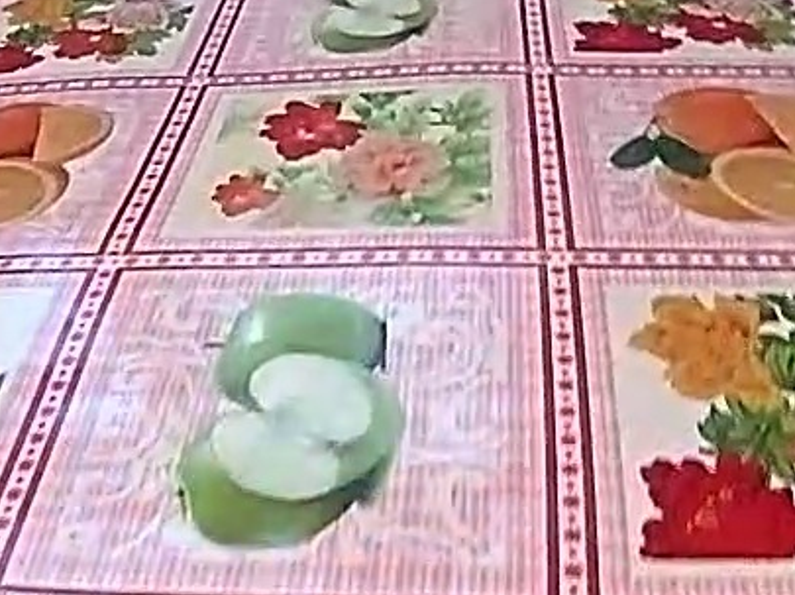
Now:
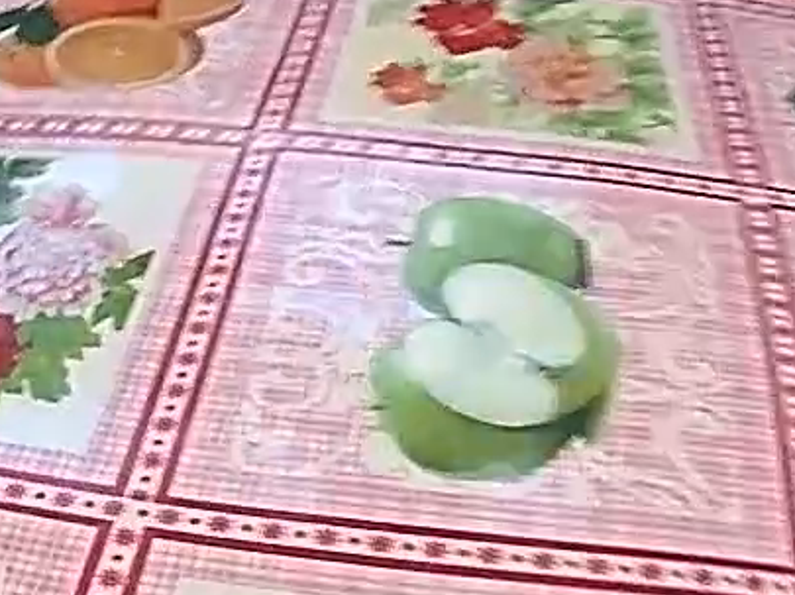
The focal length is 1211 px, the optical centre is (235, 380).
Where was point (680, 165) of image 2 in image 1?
[487, 239]
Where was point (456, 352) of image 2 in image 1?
[255, 438]
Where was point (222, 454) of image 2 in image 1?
[48, 545]
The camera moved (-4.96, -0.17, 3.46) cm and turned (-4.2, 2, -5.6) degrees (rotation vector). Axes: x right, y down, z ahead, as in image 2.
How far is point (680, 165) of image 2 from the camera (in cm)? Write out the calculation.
Match in image 1: (487, 239)
Lens distortion: too large to triangulate
Estimated depth ≈ 28.8 cm
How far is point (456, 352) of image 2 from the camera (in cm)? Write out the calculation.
Match in image 1: (255, 438)
Lens distortion: small
With the camera's turn undone = (255, 438) rotated by (4.2, -2, 5.6) degrees = (211, 349)
Disparity in x = 211 − 456 = -245 px
Pixels from centre = 211 − 235 = -24 px
Depth = (focal length × move right − pixels from centre × move ahead) / disparity = (1211 × (-4.96) − (-24) × 3.46) / (-245) = (-6006.56 − (-83.04)) / (-245) = -5923.52 / (-245) = 24.2 cm
